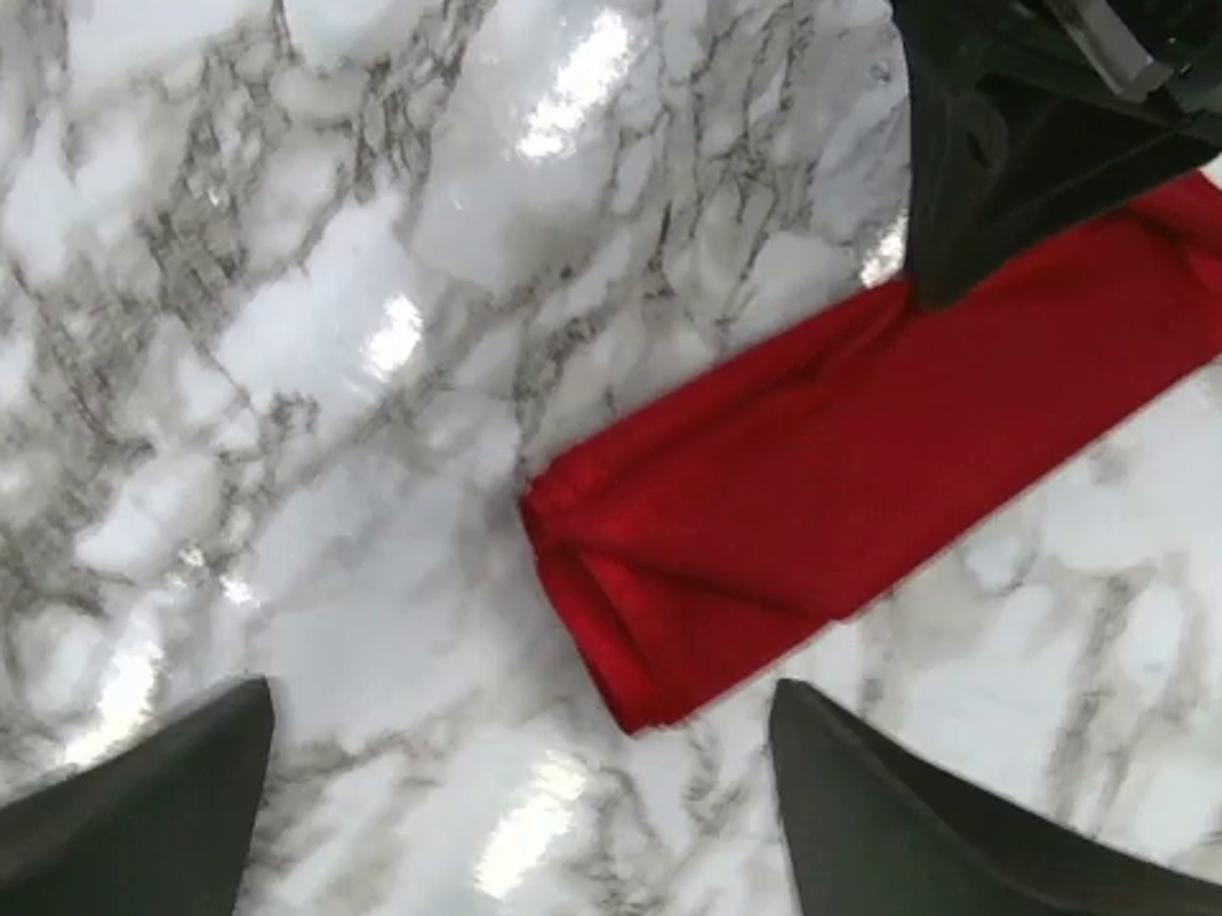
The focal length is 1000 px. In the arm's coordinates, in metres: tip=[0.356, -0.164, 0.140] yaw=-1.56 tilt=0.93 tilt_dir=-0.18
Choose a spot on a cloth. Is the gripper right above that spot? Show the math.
Cloth: at (736, 516)
Going straight down, the gripper lands at: (428, 664)
Offset right in the image ≈ 0.080 m
Offset up in the image ≈ 0.040 m
Image right, in the arm's axes = (cos(yaw), sin(yaw)) = (cos(-1.56), sin(-1.56)) = (0.011, -1.000)
Image up, in the arm's axes = (-sin(yaw), cos(yaw)) = (1.000, 0.011)
Move = offset right × image right + offset up × image up = 0.080 × (0.011, -1.000) + 0.040 × (1.000, 0.011) = (0.041, -0.080) m
New position = tip + move = (0.356, -0.164) + (0.041, -0.080) = (0.397, -0.244) m
Distance to move = √(0.041² + (-0.080)²) = 0.090 m
Lined up (within 0.02 m)? 0.090 ≥ 0.02, so no
